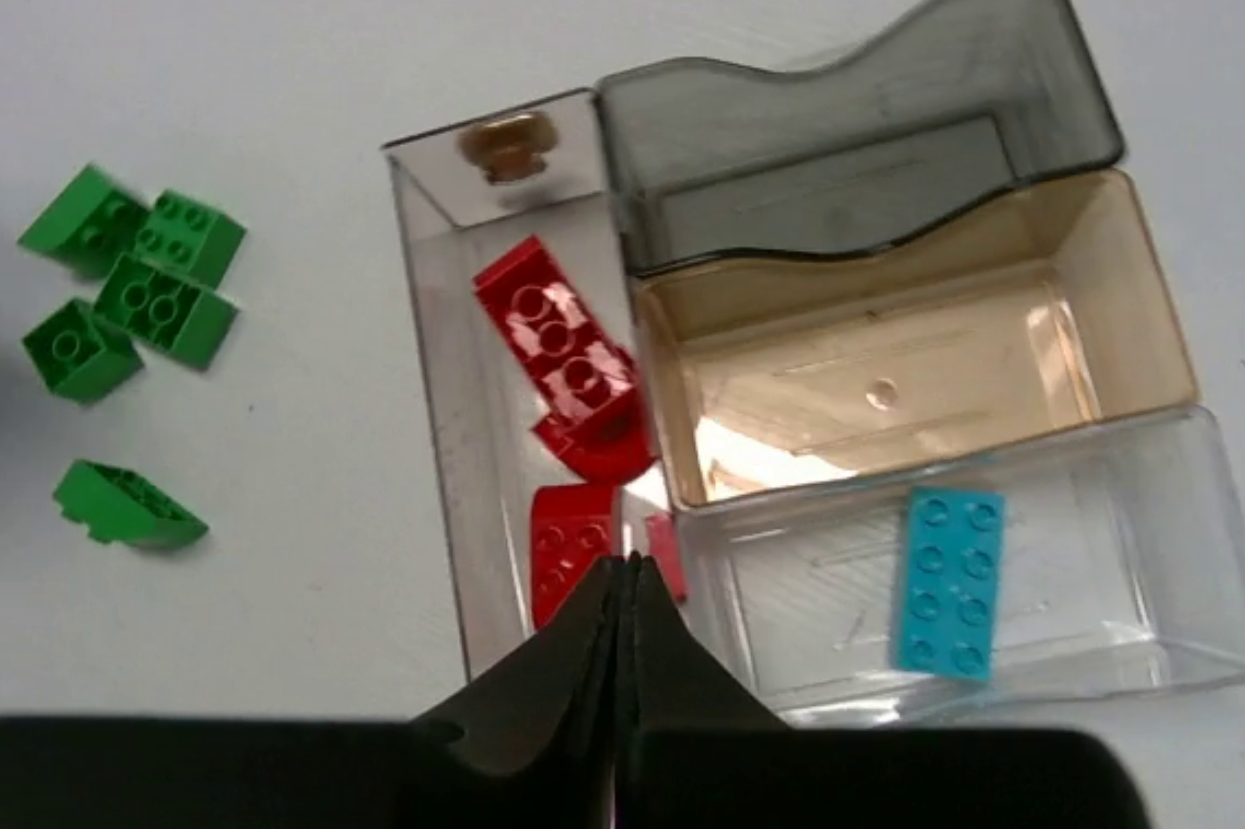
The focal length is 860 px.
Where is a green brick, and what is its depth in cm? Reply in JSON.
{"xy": [82, 357], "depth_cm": 36.8}
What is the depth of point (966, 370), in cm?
32.6
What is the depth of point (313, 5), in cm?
39.9
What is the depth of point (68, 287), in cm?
39.6
